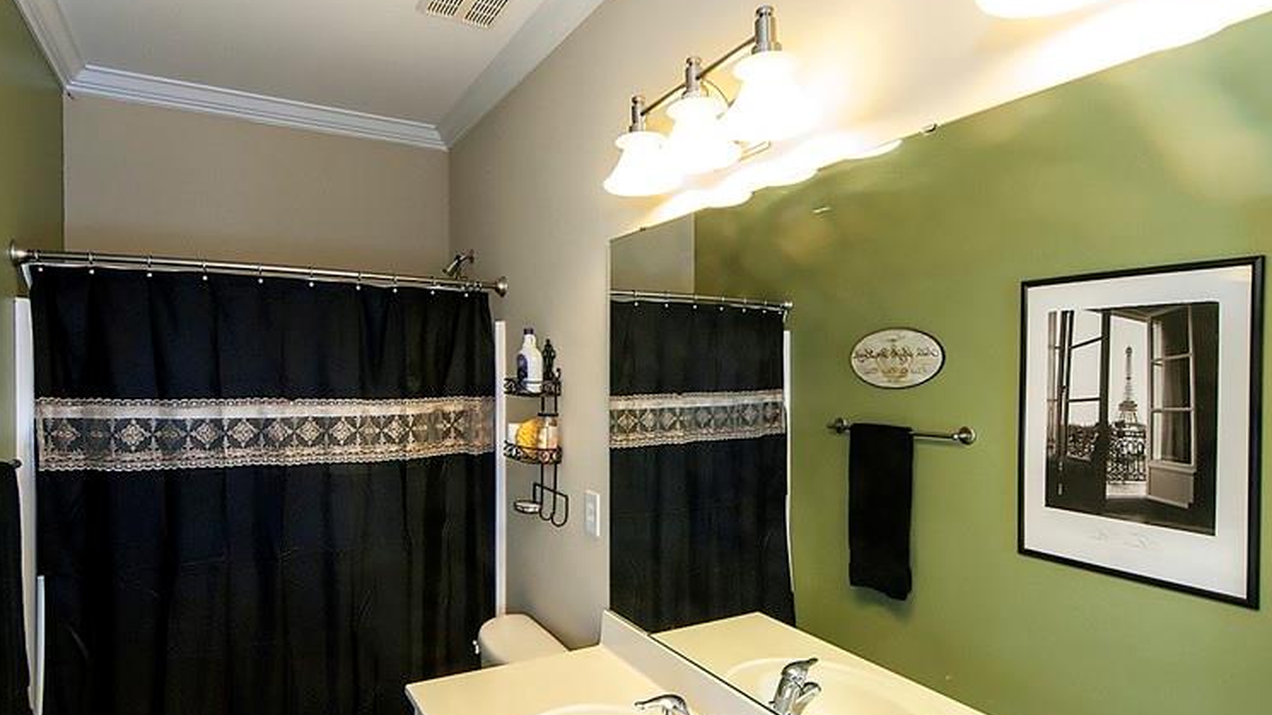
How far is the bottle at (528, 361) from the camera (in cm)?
230.7
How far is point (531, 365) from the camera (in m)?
2.277
